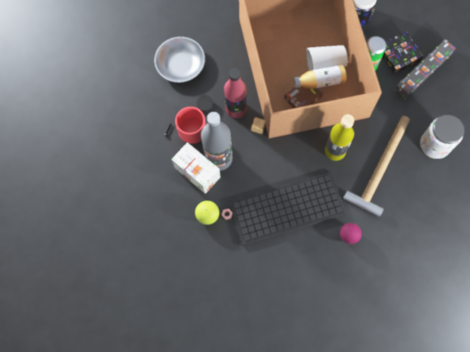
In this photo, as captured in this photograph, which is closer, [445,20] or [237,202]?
[237,202]

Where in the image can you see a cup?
[326,57]

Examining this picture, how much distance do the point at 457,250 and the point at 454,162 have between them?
25.3cm

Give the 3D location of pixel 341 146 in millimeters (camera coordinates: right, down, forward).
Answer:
(285, -79, 1631)

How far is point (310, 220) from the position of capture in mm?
1682

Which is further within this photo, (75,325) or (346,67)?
(346,67)

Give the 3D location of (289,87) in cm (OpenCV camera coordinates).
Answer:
(16.2, -26.2, 181.2)

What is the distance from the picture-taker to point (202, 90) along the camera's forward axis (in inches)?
71.57

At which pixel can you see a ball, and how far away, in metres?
(350,233), 1.626 metres

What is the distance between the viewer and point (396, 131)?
5.721 feet

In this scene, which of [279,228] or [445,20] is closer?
[279,228]

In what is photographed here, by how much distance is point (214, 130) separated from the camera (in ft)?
4.932

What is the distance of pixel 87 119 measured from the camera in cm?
179.7

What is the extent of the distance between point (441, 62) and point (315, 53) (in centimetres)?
38.5

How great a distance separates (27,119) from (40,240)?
36.9cm

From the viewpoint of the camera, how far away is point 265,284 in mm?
1647

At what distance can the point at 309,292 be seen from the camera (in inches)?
64.49

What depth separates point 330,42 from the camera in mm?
1853

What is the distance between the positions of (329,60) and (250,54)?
22.7 cm
